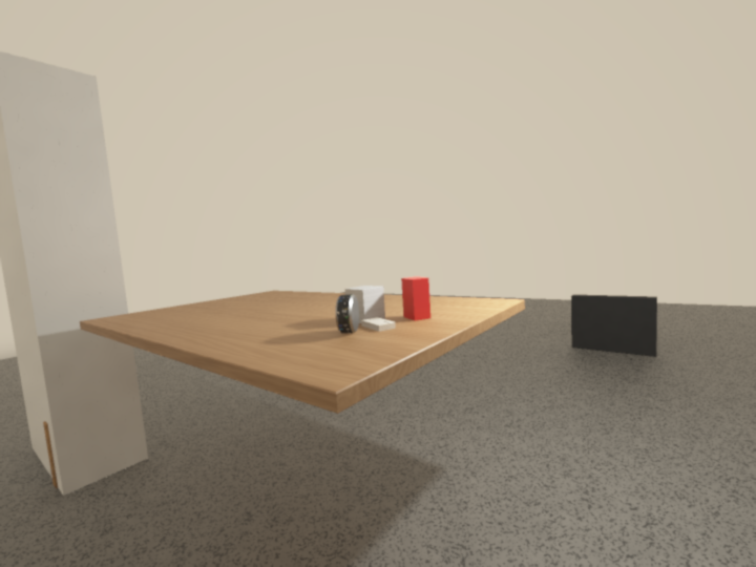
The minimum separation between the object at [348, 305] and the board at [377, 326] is 2.1 cm.
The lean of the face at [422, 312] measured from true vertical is 0°.
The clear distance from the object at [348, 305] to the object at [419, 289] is 13.6 cm.
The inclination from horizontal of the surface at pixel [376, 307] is 90°.
